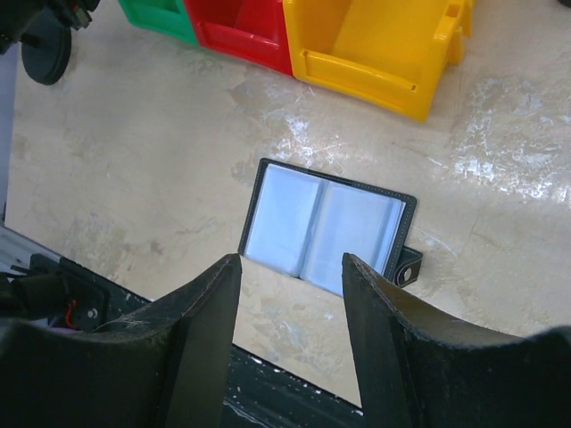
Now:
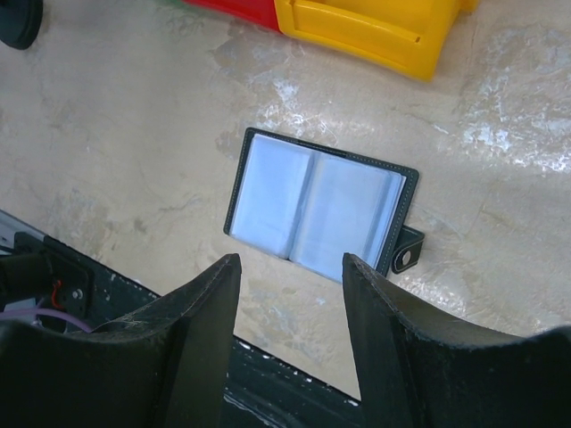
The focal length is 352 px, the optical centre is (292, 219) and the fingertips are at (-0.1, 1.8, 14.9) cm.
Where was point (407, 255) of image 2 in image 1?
[408, 272]
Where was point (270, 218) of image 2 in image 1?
[283, 239]
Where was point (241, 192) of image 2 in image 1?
[255, 216]
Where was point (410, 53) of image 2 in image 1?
[408, 98]
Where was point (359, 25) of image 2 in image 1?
[362, 74]
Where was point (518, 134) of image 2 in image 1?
[502, 166]
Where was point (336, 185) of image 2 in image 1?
[343, 209]
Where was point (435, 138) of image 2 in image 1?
[430, 169]
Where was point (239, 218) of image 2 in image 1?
[253, 239]
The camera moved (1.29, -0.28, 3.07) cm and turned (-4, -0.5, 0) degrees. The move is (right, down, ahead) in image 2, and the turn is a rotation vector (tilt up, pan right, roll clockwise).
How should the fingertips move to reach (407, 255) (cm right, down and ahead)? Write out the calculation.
In image 1: (408, 272)
Lens distortion: small
Without the rotation = (408, 272) rotated by (4, 0.5, 0) degrees = (410, 247)
Parallax in y = 247 − 255 = -8 px, too small to triangulate
Estimated depth ≈ 22.9 cm
Right of the camera = (x − centre x) × depth / focal length = (407 − 292) × 22.9 / 352 = 7.5 cm
Down from the camera = (y − centre y) × depth / focal length = (255 − 219) × 22.9 / 352 = 2.3 cm
Offset = (right, down, depth) − fingertips = (7.5, 2.3, 22.9) − (-0.1, 1.8, 14.9) = (7.6, 0.5, 8.0) cm
Is that point where the fingertips would close? no
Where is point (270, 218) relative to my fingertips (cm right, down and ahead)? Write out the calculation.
In image 1: (283, 239)
Lens distortion: small
Without the rotation = (283, 239) rotated by (4, 0.5, 0) degrees = (286, 214)
Parallax in x = 286 − 270 = 16 px
Pixels from centre = 286 − 292 = -6 px
Depth = (focal length × move right − pixels from centre × move ahead) / parallax = (352 × 1.29 − (-6) × 3.07) / 16 = (454.08 − (-18.42)) / 16 = 472.5 / 16 = 29.5 cm
Right of the camera = (x − centre x) × depth / focal length = (270 − 292) × 29.5 / 352 = -1.8 cm
Down from the camera = (y − centre y) × depth / focal length = (218 − 219) × 29.5 / 352 = -0.1 cm
Offset = (right, down, depth) − fingertips = (-1.8, -0.1, 29.5) − (-0.1, 1.8, 14.9) = (-1.7, -1.9, 14.6) cm
Is that point where the fingertips would close? no
